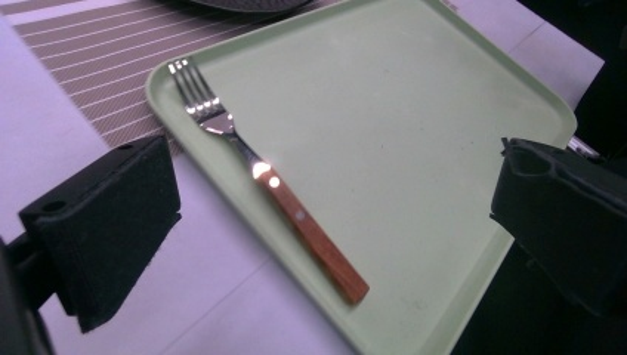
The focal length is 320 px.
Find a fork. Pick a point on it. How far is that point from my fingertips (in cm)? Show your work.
Where the fingertips would meet: at (327, 163), depth ≈ 10.8 cm
Fork: at (206, 110), depth ≈ 23.2 cm
Ahead = object depth − fingertip depth = 23.2 − 10.8 = 12.4 cm
Right of the fingertips ≈ -8.3 cm
Down from the fingertips ≈ -4.4 cm
Distance = √(ahead² + right² + down²) = √(12.4² + (-8.3)² + (-4.4)²) = 15.6 cm
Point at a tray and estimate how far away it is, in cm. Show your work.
Location: (374, 98)
Opposite edges: (284, 21), (495, 268)
Span in the image = √((495 − 284)² + (268 − 21)²) = 325 px
Real span ≈ 27.1 cm
Distance = focal length × real span / span in the image = 320 × 27.1 / 325 = 26.7 cm
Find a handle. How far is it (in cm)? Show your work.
Location: (351, 284)
Opposite edges: (254, 165), (361, 299)
Span in the image = √((361 − 254)² + (299 − 165)²) = 171 px
Real span ≈ 11.0 cm
Distance = focal length × real span / span in the image = 320 × 11.0 / 171 = 20.6 cm
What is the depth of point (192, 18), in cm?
28.1
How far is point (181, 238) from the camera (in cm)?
18.6
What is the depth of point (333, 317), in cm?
18.1
